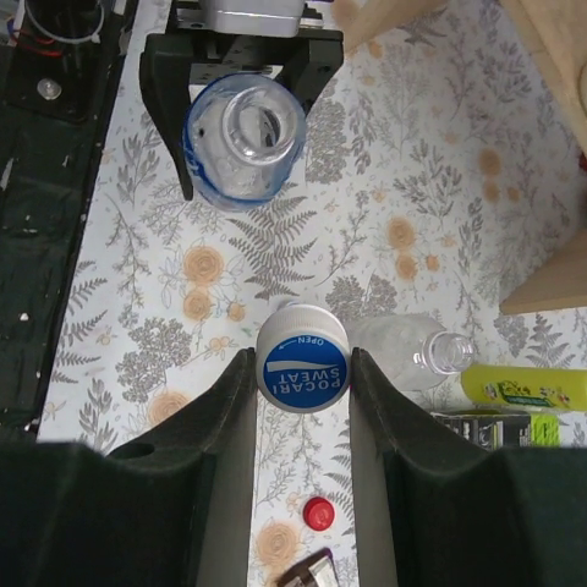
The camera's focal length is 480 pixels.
Input: Hey, how wide's the red cap?
A. 3.3 cm
B. 7.0 cm
Output: A.
Input: what depth is the red cap at
A. 23.4 cm
B. 48.9 cm
Output: B.
